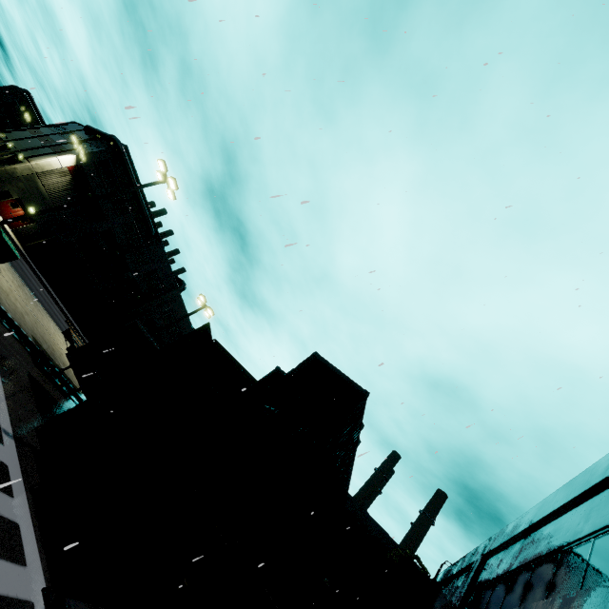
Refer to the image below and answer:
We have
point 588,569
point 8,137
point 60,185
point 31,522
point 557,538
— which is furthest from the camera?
point 8,137

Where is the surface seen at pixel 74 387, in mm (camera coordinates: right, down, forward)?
(-11981, 4341, 15875)

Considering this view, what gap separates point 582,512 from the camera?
819 cm

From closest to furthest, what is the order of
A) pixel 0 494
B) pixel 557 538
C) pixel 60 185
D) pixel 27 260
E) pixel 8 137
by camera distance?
pixel 0 494
pixel 557 538
pixel 27 260
pixel 60 185
pixel 8 137

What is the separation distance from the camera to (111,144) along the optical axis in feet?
121

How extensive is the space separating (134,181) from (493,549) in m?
47.1

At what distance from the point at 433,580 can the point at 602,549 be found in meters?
17.5

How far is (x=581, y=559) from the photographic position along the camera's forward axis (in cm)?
720

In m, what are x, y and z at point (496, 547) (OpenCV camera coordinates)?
(7.74, 9.81, 12.29)

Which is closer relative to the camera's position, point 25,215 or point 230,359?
point 230,359

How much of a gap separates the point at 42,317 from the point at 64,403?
30.1 feet

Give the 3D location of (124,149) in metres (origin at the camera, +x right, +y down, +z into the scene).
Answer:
(-21.71, -18.61, 36.66)

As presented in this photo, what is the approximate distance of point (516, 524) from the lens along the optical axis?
11672 mm

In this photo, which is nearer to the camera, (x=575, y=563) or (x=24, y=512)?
(x=24, y=512)

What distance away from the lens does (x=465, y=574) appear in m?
14.9

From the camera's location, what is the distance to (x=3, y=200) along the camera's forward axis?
106ft

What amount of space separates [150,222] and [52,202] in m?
10.6

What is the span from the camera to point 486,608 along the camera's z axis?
10.5 m

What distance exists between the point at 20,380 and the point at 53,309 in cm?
2607

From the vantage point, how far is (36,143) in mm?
40438

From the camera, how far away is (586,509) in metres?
8.09

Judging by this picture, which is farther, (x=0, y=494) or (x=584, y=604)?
(x=584, y=604)

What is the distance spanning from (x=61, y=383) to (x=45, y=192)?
31.2 m
